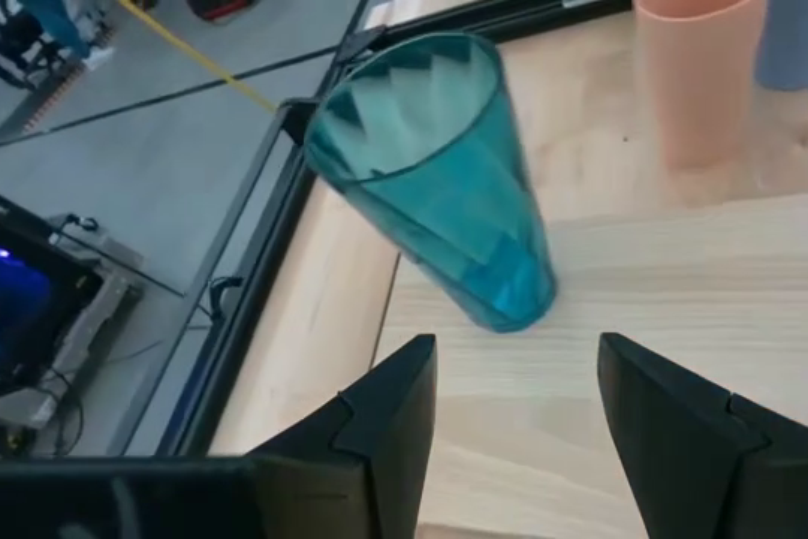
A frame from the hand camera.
Prompt: The distance from the gripper fingertips to the teal tumbler at (413, 144) is what?
(A) 13 inches
(B) 7 inches
Response: B

Prompt: In which direction and by how much should the end effector translate sideways to align with the orange cup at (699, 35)?
(A) left 5 inches
(B) right 5 inches
Response: B

Prompt: Robot, how far forward along the approach axis is the orange cup from your fingertips?
(A) 6 inches
(B) 4 inches
(C) 13 inches
(D) 8 inches
Response: D

